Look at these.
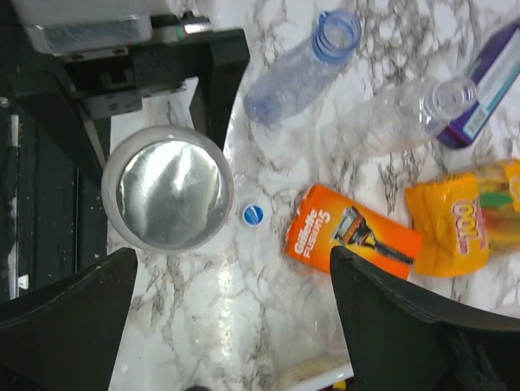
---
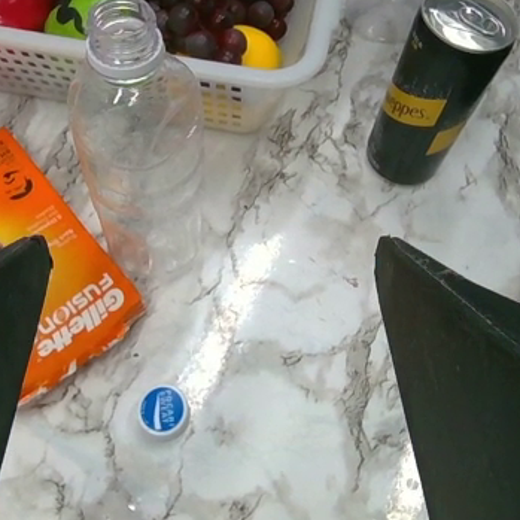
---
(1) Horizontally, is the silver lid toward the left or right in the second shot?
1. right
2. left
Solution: 1
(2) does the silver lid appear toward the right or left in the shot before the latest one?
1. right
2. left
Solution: 2
